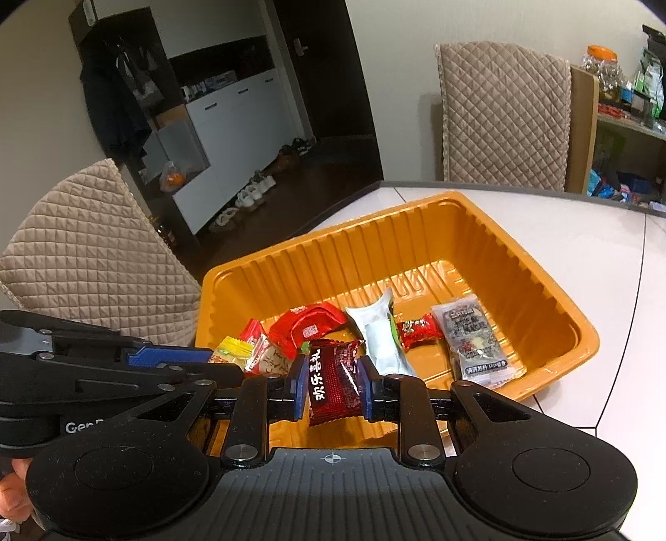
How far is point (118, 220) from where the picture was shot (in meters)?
0.648

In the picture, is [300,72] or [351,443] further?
[300,72]

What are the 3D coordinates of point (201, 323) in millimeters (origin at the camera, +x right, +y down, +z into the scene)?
(-111, 30, 246)

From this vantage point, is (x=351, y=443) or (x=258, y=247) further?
(x=258, y=247)

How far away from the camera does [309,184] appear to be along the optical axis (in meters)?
2.238

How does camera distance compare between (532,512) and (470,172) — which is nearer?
(532,512)

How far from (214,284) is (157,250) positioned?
609 millimetres

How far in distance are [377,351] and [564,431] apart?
0.597 feet

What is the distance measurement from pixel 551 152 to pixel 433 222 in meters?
0.821

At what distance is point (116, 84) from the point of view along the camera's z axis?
4.212 ft

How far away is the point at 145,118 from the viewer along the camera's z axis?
1489 millimetres

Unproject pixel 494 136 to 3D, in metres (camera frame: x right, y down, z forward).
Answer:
(0.510, -0.478, 0.803)

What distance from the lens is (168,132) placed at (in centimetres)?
176.2

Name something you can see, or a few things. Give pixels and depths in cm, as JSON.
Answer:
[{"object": "grey packet", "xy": [475, 341], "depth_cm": 22.0}, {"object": "dark red candy packet", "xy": [333, 383], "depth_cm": 13.2}, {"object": "yellow packet", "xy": [231, 348], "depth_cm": 18.6}, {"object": "orange tray", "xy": [520, 266], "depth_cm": 21.2}]

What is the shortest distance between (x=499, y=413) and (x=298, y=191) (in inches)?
89.82

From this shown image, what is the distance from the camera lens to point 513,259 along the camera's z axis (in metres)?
0.219

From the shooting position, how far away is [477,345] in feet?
0.713

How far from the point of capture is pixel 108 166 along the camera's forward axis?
59.1cm
